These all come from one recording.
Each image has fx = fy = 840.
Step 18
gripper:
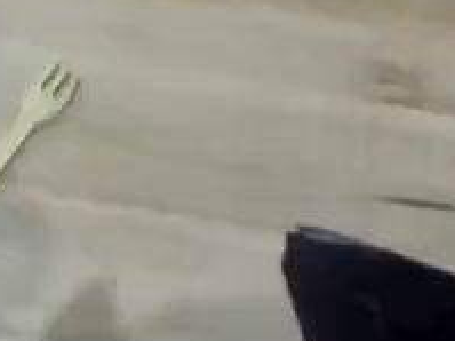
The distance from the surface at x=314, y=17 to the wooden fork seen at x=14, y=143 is 20 cm.
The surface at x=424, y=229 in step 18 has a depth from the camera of 52 cm.
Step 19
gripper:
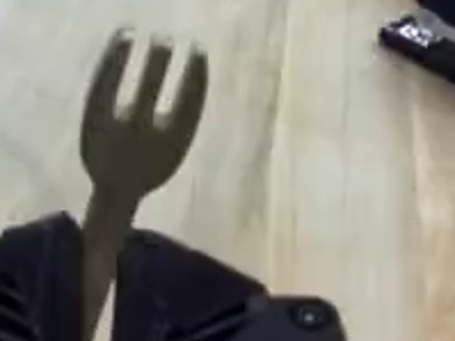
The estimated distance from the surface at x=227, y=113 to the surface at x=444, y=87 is 17 cm.
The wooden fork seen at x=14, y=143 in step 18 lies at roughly 49 cm from the camera.
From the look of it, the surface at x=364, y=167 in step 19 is 56 cm from the camera.
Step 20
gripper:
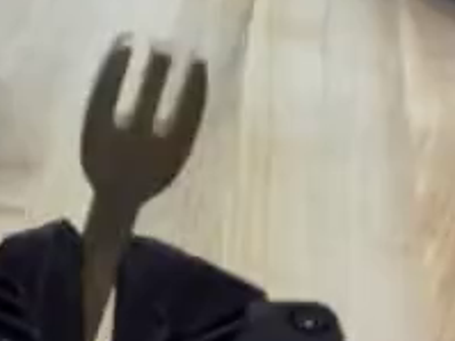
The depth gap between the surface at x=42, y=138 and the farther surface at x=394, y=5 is 15 cm.
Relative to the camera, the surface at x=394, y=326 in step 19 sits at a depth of 46 cm.
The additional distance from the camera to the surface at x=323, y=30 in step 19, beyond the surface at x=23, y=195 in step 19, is 20 cm.
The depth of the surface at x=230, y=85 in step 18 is 52 cm.
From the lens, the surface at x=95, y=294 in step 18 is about 48 cm away.
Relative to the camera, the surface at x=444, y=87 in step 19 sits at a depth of 65 cm.
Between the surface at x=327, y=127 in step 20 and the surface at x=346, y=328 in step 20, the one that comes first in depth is the surface at x=346, y=328 in step 20.
